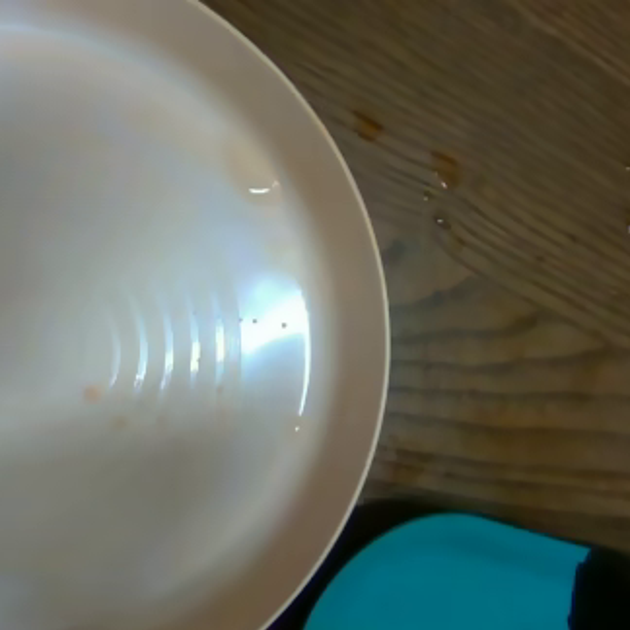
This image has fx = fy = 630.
Q1. Report the horizontal and vertical correction that brings the gripper in line with the top plate seen at (12, 310).
A: right by 6.8 cm / up by 0.8 cm B: left by 6.8 cm / up by 0.8 cm
A1. B

Q2. Tell me the along-axis distance from the gripper's tips to the top plate seen at (12, 310).
A: 5.7 cm B: 2.6 cm C: 3.8 cm D: 8.6 cm
A2. D

